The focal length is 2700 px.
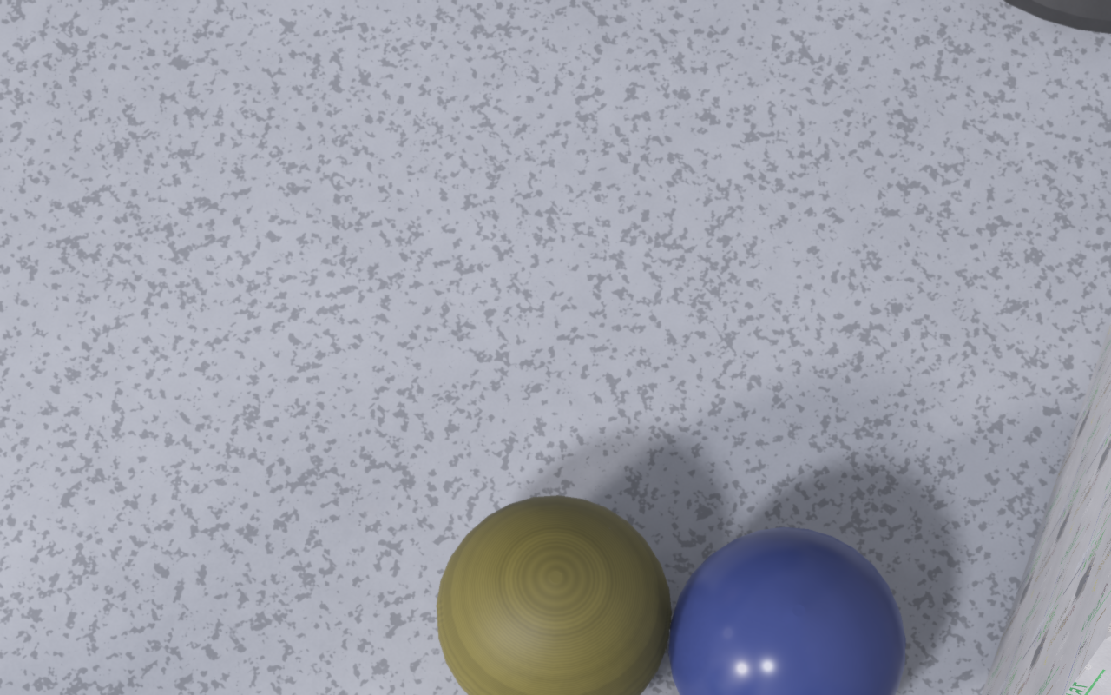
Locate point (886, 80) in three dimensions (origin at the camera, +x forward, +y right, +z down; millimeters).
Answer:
(874, 107, -86)

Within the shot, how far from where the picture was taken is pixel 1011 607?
2.641 feet

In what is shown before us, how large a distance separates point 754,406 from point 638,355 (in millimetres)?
39

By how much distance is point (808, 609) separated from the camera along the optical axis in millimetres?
734

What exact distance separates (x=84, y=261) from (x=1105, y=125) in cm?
32.7

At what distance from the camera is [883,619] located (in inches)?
29.30

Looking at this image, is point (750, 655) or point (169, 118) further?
point (169, 118)

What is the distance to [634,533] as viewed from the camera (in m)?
0.76

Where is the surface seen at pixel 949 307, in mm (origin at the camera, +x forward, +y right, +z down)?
(843, 123, -12)

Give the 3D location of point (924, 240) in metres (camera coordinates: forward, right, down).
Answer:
(0.852, 0.116, -0.034)

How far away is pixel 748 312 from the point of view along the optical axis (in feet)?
2.76

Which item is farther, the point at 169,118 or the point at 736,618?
the point at 169,118

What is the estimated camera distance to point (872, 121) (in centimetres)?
86.8

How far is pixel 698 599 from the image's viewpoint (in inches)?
29.49

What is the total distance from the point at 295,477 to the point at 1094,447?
0.799 ft

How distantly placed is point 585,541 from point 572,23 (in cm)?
20.9

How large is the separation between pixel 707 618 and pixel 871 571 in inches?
1.92

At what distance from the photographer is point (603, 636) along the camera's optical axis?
29.00 inches

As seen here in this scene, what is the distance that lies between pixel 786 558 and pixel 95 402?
0.22m

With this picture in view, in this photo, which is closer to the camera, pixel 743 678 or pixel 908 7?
pixel 743 678

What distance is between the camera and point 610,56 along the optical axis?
0.88 metres
